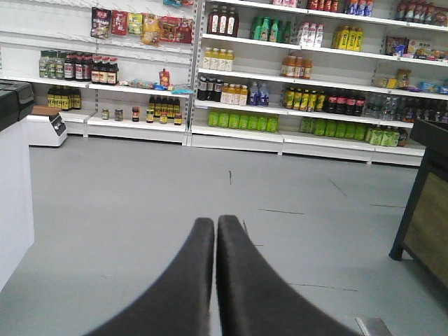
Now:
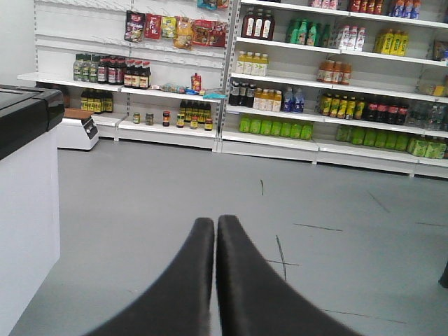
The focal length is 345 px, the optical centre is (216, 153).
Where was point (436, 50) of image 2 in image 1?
[388, 46]
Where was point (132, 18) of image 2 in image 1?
[98, 15]
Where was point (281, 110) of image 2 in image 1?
[247, 104]
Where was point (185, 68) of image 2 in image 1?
[153, 64]
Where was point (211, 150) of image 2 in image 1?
[181, 144]
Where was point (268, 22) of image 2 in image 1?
[232, 19]
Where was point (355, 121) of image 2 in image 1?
[317, 113]
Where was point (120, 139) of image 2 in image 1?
[89, 135]
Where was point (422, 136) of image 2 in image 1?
[378, 126]
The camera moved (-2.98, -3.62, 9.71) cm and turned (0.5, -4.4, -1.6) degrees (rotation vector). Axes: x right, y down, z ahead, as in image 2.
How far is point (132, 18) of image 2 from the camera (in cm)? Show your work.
Same point in image 1: (98, 15)
Lens distortion: small
Without the rotation = (98, 15) rotated by (-0.5, 4.4, 1.6) degrees = (131, 19)
Parallax in x = 131 − 132 = -1 px, too small to triangulate
Depth ≈ 311.8 cm
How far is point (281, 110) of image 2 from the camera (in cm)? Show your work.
Same point in image 1: (247, 104)
Lens distortion: small
Without the rotation = (247, 104) rotated by (-0.5, 4.4, 1.6) degrees = (275, 108)
Parallax in x = 275 − 281 = -6 px, too small to triangulate
Depth ≈ 318.9 cm
